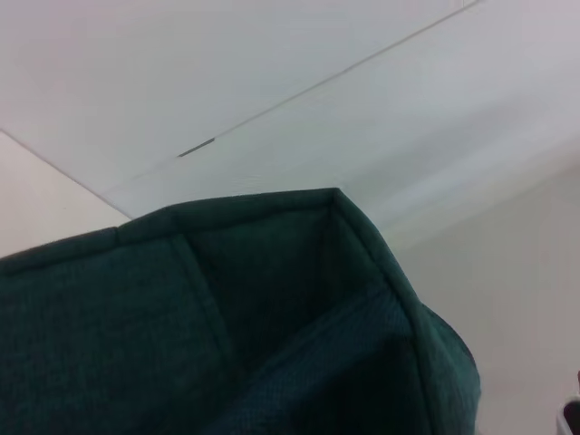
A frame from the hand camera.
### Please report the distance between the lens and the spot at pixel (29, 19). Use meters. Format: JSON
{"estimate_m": 0.378}

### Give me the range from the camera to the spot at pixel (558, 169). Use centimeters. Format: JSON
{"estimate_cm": 147.4}

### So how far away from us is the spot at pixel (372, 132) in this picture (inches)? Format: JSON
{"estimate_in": 29.9}

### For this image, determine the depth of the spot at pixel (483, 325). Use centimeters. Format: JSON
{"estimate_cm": 156.6}

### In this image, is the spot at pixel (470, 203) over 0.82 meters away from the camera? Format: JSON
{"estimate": true}

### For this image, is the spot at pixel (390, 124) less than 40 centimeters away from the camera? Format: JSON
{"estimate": false}

